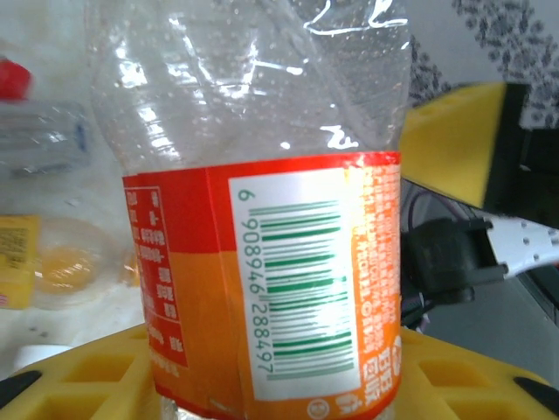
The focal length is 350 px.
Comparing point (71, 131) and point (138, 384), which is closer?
point (138, 384)

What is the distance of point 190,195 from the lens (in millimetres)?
49

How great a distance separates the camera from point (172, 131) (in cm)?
7.1

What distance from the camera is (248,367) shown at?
0.165ft

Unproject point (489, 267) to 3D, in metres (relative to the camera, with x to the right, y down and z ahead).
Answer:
(0.214, 0.054, 0.338)

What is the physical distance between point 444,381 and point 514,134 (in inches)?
5.47

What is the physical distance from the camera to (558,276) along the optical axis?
72.2cm

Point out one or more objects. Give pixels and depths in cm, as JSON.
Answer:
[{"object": "orange bottle", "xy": [262, 289], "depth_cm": 4.9}]

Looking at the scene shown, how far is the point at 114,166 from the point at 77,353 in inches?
10.85

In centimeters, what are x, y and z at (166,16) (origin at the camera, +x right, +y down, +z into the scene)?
(-2.2, -4.0, 7.0)

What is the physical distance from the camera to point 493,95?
14.9cm

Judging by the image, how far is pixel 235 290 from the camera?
0.05 m

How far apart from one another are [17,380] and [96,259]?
7.59 inches

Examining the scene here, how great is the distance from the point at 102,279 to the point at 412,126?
0.727ft

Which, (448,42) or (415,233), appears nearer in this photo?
(415,233)

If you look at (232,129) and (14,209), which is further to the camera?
(14,209)

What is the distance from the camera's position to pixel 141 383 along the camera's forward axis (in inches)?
2.42

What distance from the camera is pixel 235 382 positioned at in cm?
5.1
